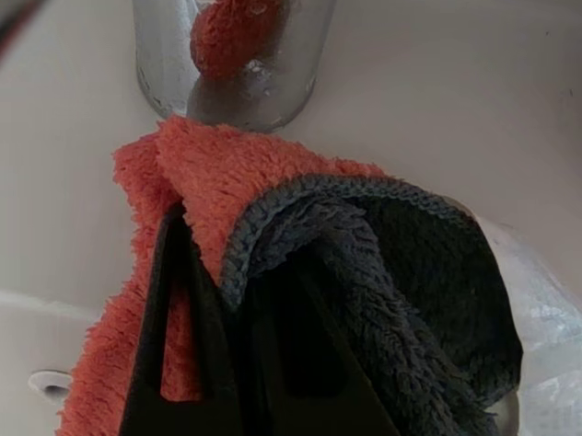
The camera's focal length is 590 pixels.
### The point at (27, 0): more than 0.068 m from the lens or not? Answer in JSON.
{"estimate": true}

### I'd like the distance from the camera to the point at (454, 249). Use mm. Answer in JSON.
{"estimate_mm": 122}

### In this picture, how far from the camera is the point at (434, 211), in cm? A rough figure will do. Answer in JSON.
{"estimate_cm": 12}

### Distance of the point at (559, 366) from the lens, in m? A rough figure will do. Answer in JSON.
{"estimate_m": 0.13}

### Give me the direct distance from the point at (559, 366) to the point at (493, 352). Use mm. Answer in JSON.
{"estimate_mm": 14}

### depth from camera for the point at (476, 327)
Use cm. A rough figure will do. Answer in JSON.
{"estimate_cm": 12}

